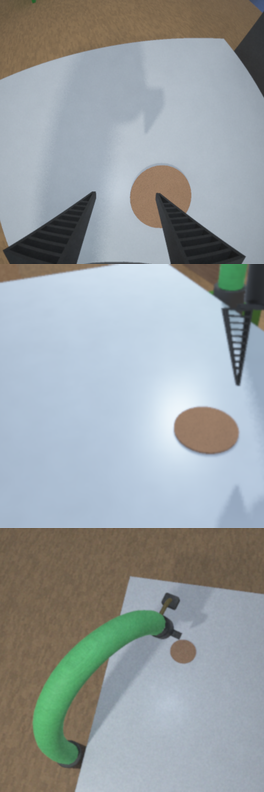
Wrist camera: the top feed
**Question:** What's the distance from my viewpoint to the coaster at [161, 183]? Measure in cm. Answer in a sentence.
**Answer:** The distance from the camera to the coaster at [161, 183] is 24.3 cm.

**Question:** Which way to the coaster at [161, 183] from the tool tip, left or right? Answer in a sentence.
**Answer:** The coaster at [161, 183] lies to the gripper's right.

